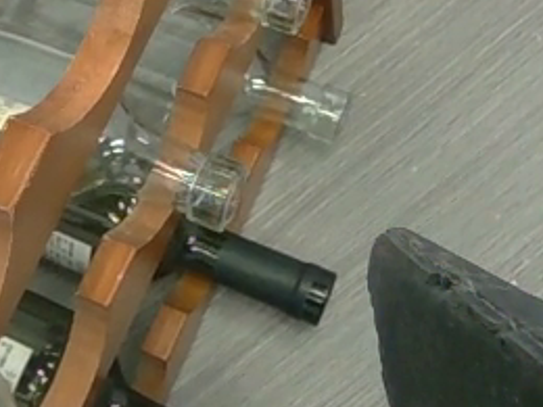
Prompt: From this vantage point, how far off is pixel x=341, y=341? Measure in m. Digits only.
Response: 0.49

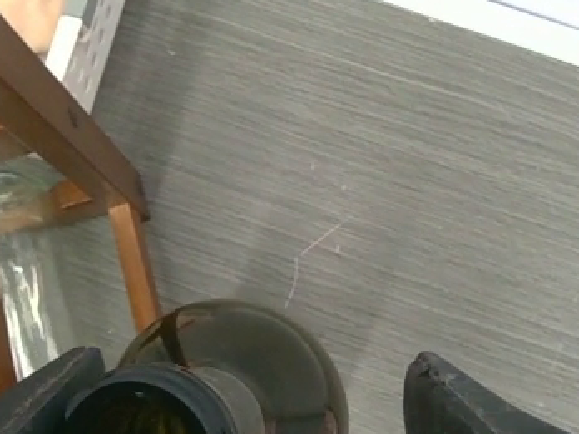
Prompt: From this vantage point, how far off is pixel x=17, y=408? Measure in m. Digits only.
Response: 0.10

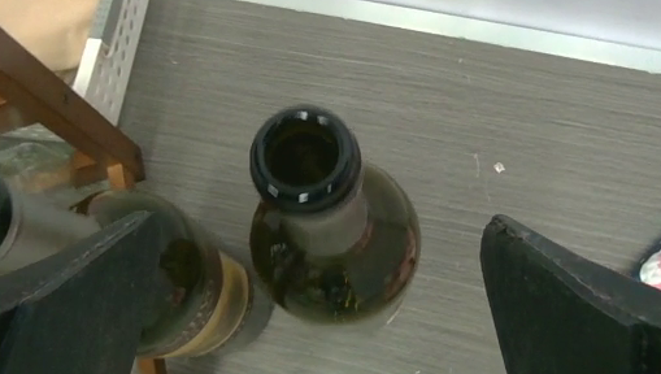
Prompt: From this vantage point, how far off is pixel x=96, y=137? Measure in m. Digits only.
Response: 0.37

